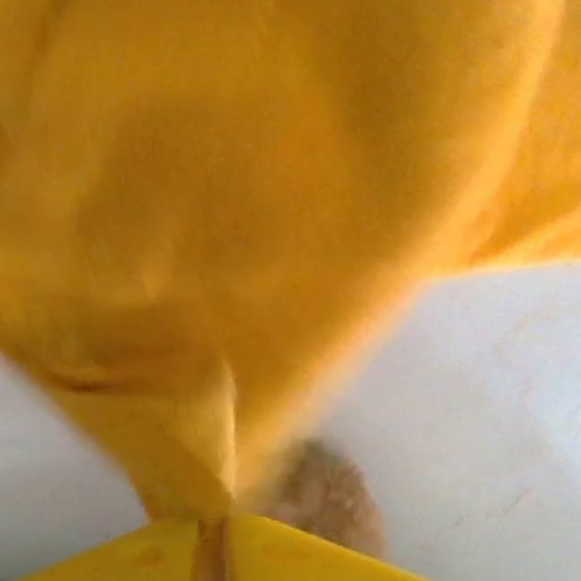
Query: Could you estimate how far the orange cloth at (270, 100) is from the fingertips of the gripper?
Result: around 6.0cm
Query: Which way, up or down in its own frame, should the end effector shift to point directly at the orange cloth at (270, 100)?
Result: up
